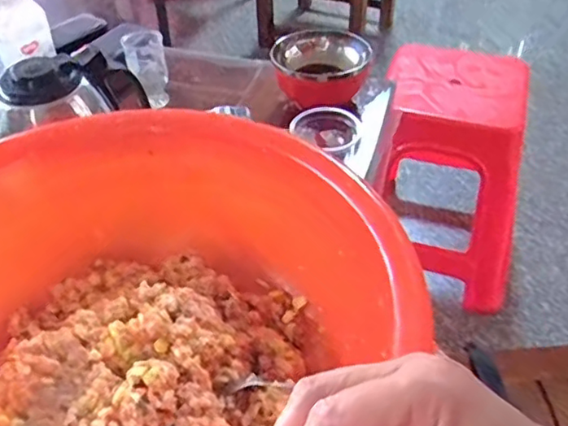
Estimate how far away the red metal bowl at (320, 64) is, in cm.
75.9
